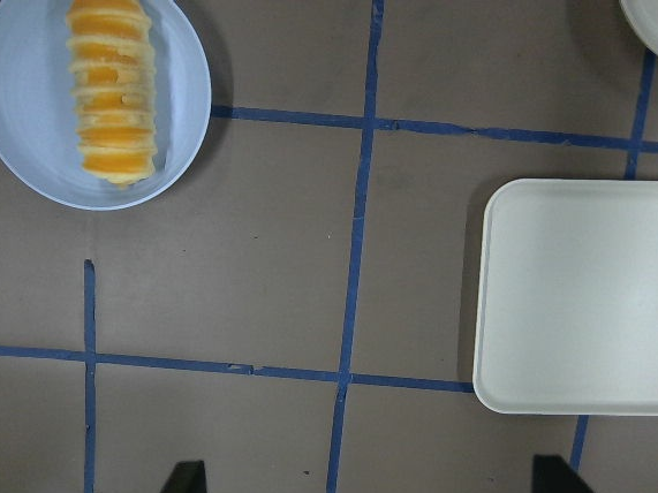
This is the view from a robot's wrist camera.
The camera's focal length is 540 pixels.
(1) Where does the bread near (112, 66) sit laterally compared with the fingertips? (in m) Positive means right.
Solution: -0.181
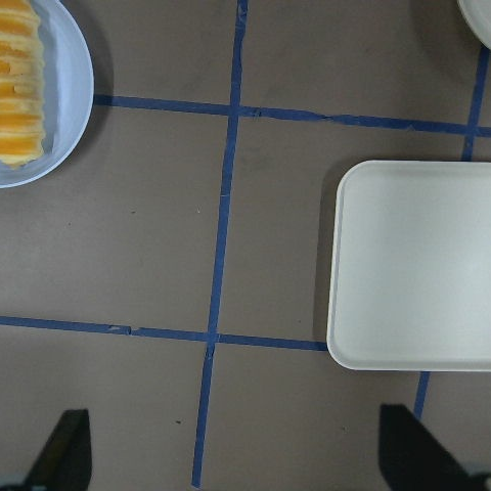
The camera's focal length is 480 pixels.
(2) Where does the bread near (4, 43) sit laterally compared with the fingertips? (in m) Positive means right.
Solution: -0.182
